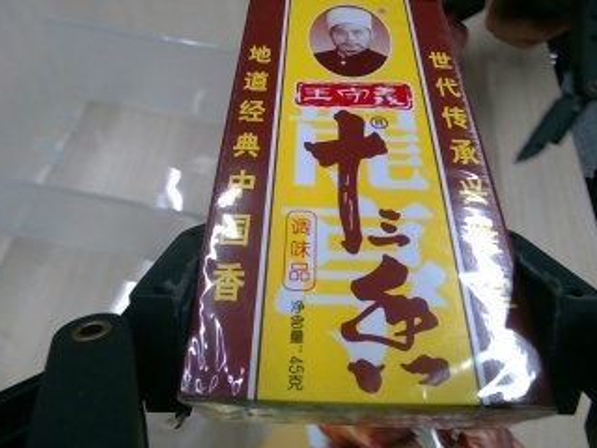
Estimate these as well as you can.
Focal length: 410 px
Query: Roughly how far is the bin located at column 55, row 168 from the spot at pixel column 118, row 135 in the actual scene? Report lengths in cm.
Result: 4.2 cm.
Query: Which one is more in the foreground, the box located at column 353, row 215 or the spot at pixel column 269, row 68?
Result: The box located at column 353, row 215.
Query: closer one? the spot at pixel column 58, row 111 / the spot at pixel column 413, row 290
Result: The spot at pixel column 413, row 290.
